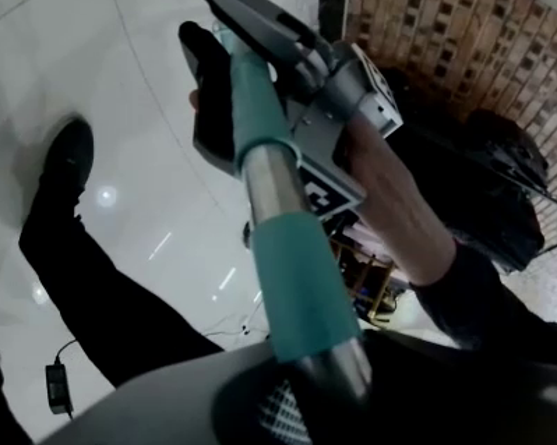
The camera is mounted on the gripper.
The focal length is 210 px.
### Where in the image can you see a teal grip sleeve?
(289, 255)

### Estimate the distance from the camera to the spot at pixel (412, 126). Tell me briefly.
The camera is 19.6 in from the spot at pixel (412, 126).

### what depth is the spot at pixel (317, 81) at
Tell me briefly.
Estimated at 5.4 in.

